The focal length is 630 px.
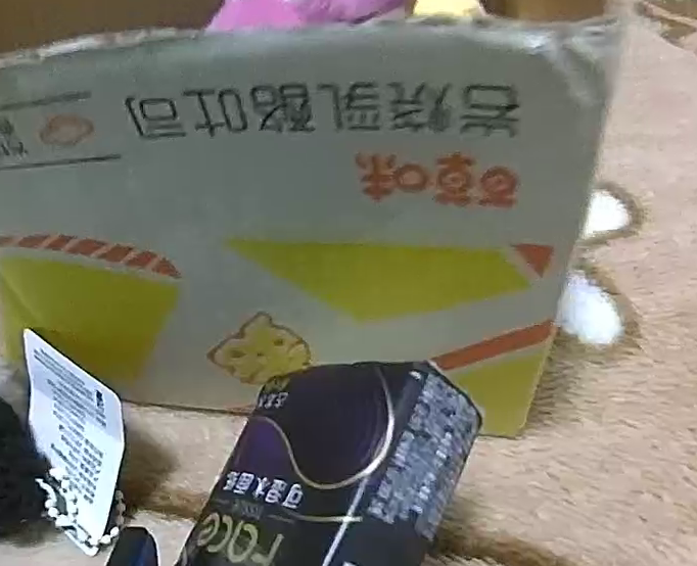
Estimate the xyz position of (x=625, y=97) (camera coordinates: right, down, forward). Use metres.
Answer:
(0.119, -0.082, 0.244)

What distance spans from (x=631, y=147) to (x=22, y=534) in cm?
24.3

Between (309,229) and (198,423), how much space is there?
0.081m

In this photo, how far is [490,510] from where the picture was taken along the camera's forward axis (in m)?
0.140

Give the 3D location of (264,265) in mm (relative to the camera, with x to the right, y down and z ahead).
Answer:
(-15, -3, 114)

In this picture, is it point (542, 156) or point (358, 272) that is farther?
point (358, 272)

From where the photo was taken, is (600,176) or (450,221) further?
(600,176)

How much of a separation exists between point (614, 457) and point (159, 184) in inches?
4.87

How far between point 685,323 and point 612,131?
92 millimetres

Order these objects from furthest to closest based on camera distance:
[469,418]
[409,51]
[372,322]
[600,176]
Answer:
[600,176]
[372,322]
[469,418]
[409,51]

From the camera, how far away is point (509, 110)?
82mm

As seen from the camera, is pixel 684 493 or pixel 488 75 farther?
pixel 684 493

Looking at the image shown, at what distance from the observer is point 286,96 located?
0.277 ft

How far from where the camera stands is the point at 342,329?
12.7 centimetres

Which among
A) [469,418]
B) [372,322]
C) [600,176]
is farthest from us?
[600,176]

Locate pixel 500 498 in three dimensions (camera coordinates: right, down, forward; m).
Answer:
(0.037, 0.050, 0.142)

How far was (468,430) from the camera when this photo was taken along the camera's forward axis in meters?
0.098

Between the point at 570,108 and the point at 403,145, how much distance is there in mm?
24

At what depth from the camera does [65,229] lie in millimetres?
111

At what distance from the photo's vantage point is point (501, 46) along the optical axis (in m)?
0.074

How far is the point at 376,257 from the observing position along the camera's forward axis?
0.109 meters

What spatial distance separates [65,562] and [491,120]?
14.1cm

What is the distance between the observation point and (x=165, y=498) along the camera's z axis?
0.149 m
